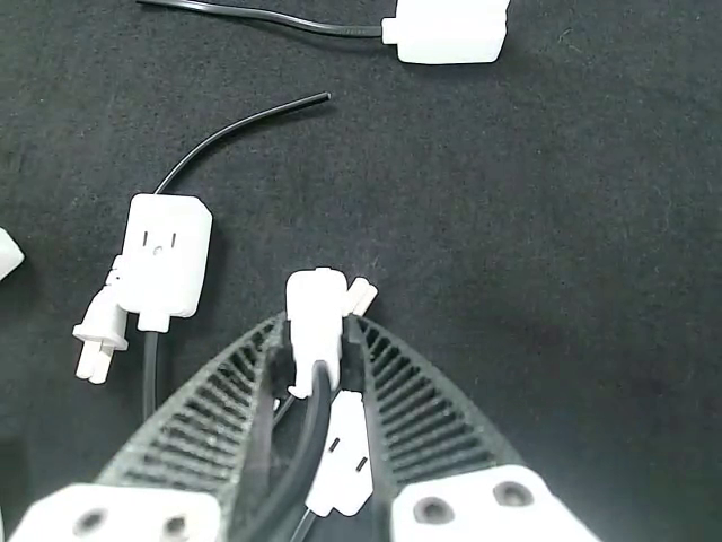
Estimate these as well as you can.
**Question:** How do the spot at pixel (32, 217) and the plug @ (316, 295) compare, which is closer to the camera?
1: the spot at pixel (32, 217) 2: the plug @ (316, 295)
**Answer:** 2

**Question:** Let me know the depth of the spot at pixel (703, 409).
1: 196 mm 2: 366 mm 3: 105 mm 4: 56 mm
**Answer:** 1

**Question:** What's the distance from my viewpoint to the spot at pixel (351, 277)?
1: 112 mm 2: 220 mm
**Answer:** 2

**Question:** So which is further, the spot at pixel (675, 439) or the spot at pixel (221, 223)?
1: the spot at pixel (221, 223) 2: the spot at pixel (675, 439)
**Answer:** 1

